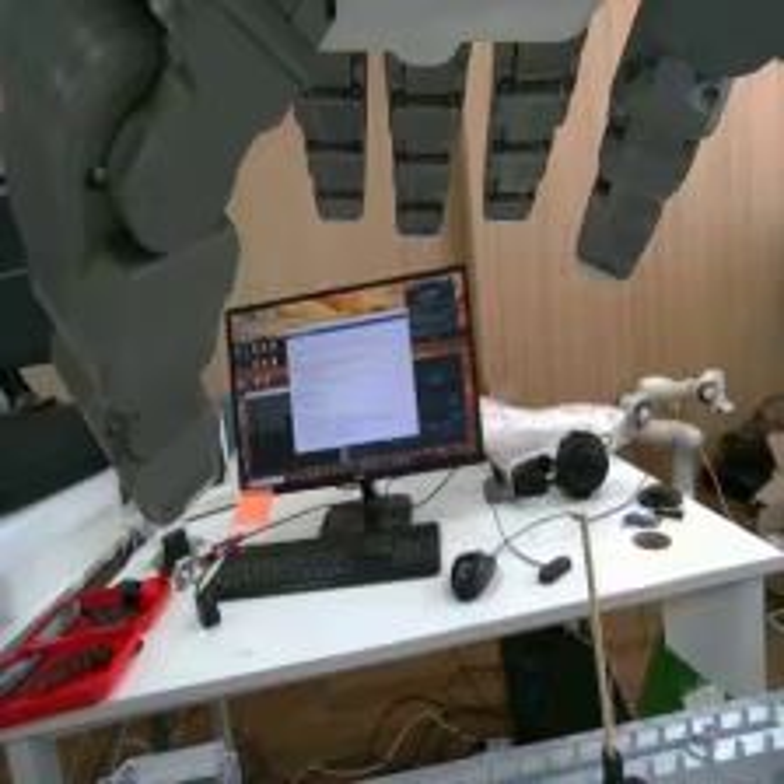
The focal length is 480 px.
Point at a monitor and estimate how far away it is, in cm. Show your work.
Location: (372, 383)
Edges: (237, 400), (474, 378)
Span in pixels = √((474 - 237)² + (400 - 378)²) = 238 px
Physical span ≈ 51.7 cm
Distance = focal length × physical span / span in pixels = 480 × 51.7 / 238 = 104.3 cm
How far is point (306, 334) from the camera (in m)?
1.046
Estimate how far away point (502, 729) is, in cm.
151.8
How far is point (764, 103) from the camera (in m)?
2.604
